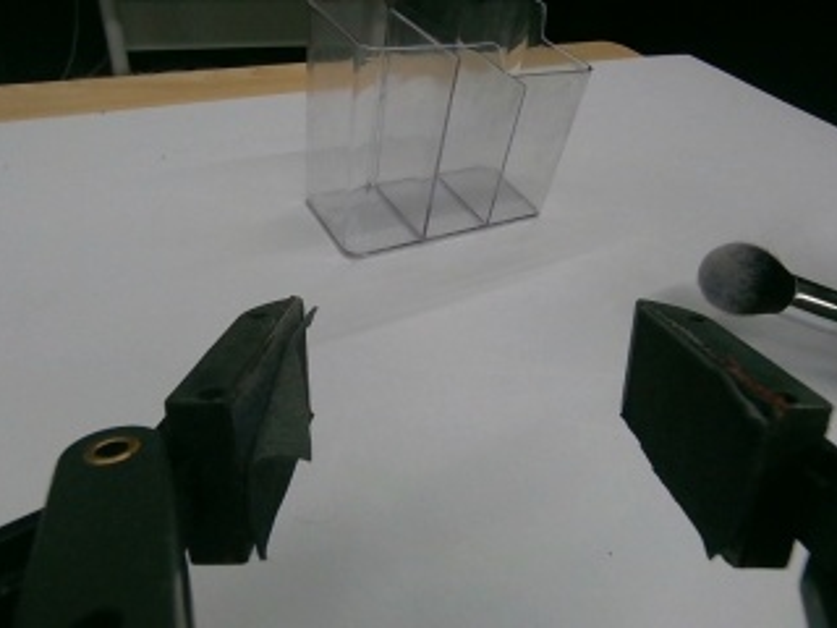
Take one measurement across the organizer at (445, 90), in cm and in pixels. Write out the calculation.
Real size: about 13.1 cm
Edge pixels: (309, 128), (568, 128)
Size in the image = 568 - 309 = 259 px
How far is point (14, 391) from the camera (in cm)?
19.9
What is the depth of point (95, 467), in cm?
6.3
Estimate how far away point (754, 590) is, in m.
0.188
